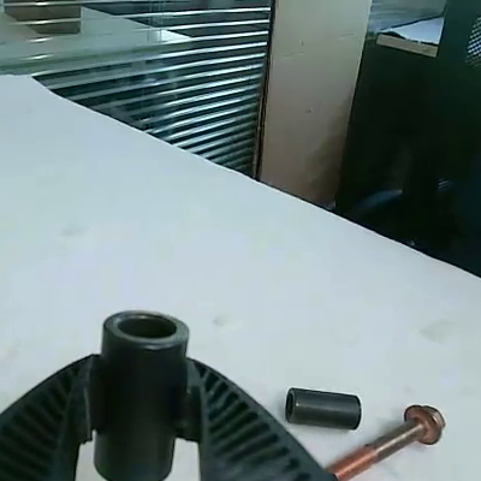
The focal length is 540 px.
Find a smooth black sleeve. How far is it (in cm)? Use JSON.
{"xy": [137, 403], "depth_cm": 11.0}
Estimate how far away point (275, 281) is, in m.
0.397
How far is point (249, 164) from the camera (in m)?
1.216
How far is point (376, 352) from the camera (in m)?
0.341
